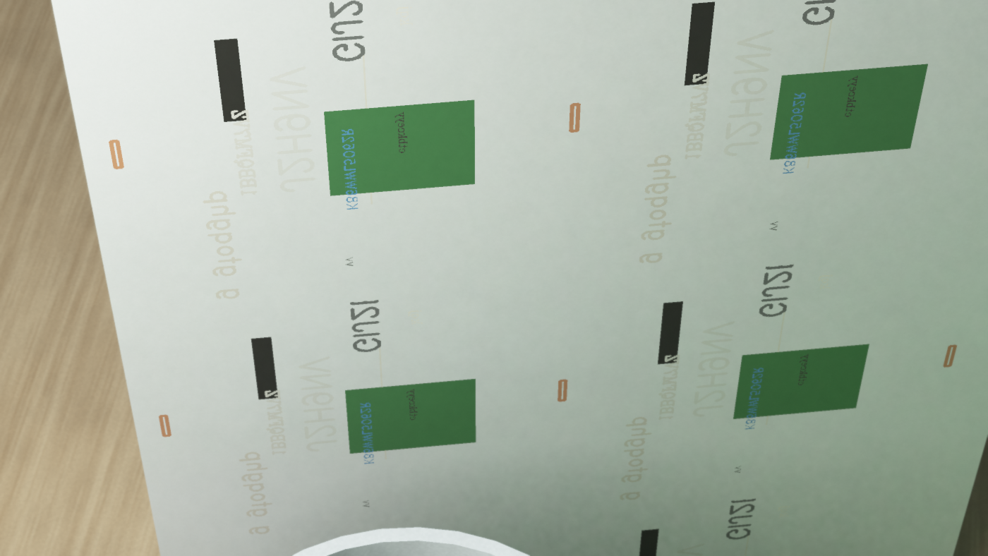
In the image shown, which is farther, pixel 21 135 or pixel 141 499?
pixel 21 135

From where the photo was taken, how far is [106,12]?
0.37 metres

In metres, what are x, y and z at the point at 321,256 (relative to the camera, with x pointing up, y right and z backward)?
(0.004, -0.031, -0.419)

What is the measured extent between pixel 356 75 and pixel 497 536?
0.14 metres

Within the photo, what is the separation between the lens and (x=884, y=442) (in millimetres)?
486

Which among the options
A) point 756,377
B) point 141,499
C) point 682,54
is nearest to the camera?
point 682,54

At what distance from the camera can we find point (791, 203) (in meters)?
0.42

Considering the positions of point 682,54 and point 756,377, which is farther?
point 756,377

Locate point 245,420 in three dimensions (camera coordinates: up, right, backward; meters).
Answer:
(-0.028, -0.049, -0.455)

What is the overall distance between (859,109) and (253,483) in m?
0.15

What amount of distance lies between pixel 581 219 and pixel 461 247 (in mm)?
22

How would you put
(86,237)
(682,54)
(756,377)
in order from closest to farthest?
(682,54) < (756,377) < (86,237)

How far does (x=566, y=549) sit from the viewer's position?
1.653 feet

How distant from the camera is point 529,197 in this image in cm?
41.3

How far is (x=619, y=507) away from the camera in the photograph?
493mm

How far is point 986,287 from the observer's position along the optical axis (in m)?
0.45

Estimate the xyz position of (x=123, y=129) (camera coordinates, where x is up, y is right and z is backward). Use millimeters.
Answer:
(25, -62, -388)

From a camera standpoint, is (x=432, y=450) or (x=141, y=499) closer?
(x=432, y=450)

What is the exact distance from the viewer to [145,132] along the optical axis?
38.9cm

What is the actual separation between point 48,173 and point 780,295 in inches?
9.88

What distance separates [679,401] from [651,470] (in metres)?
0.02

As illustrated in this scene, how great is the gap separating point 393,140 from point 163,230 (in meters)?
0.04

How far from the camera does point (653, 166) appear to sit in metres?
0.41
